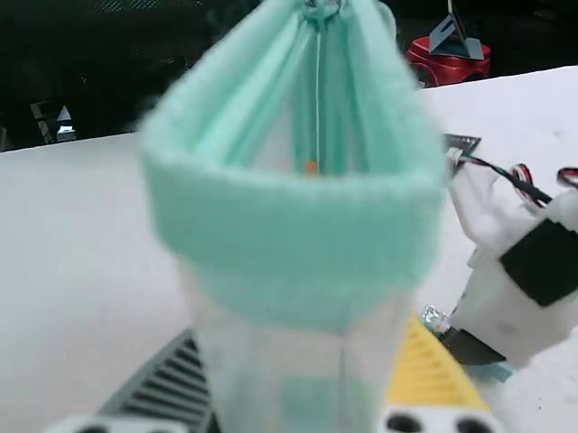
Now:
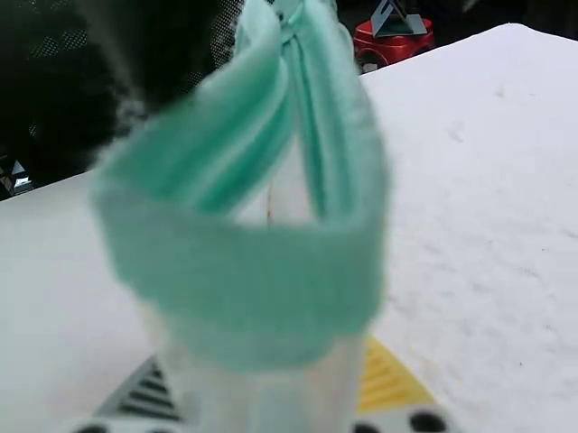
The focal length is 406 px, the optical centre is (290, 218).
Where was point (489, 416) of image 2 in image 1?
out of view
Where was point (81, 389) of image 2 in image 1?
[95, 336]
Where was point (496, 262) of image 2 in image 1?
hidden
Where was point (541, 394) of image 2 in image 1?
out of view
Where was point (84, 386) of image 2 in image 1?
[98, 334]
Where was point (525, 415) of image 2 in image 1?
out of view
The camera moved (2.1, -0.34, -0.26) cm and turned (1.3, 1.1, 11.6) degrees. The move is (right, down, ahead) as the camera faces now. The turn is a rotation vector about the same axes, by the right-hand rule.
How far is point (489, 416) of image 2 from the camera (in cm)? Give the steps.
In image 1: out of view, so can't triangulate
Depth by eye ≈ 21.0 cm
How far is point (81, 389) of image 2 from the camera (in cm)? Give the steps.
In image 1: (95, 336)
Lens distortion: small
Corrected for the turn = (95, 336) rotated by (-1.3, -1.1, -11.6) degrees = (113, 385)
Disparity in x = 113 - 81 = 32 px
Pixels from centre = 113 - 290 = -177 px
Depth = (focal length * move right - pixels from centre * move ahead) / disparity = (406 * 2.1 - (-177) * (-0.26)) / 32 = (852.6 - 46.02) / 32 = 806.58 / 32 = 25.2 cm
